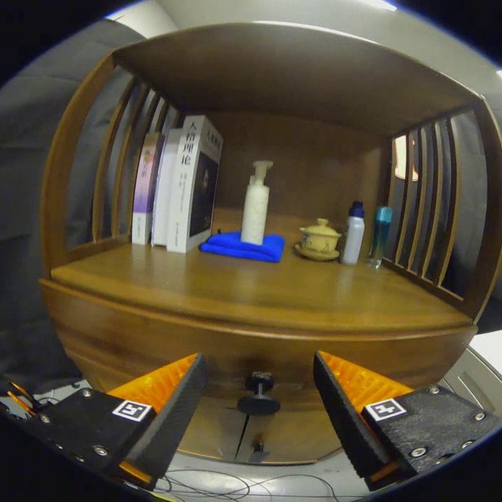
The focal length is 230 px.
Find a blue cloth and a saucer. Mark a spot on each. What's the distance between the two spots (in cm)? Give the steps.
Blue cloth: pixel (222, 245), depth ≈ 38.3 cm
Saucer: pixel (322, 256), depth ≈ 40.8 cm
Difference across the image ≈ 17.9 cm
Depth difference = 40.8 − 38.3 = 2.5 cm
Straight-line distance = √(difference across the image² + depth difference²) = √(17.9² + 2.5²) = 18.1 cm
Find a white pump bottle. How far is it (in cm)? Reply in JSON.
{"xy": [256, 190], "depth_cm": 39.6}
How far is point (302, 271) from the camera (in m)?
0.34
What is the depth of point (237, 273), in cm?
30.0
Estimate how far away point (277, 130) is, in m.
0.45
